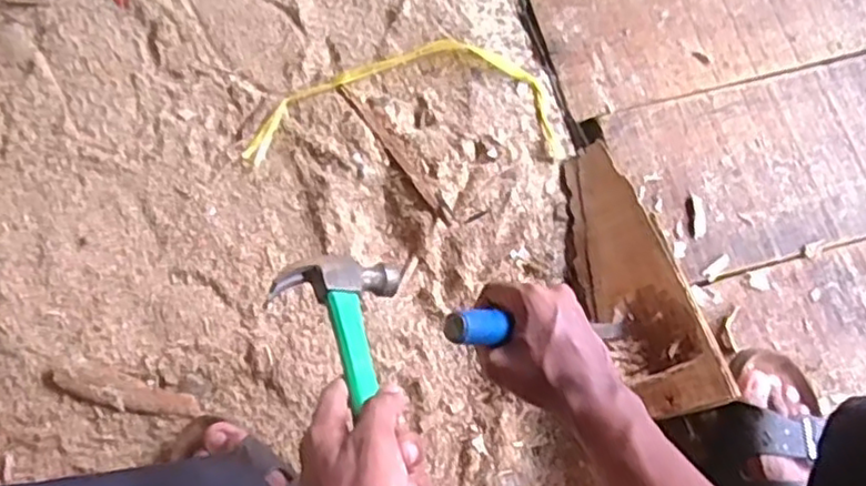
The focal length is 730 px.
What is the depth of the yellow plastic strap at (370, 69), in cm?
75.1
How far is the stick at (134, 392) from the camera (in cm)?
66.7
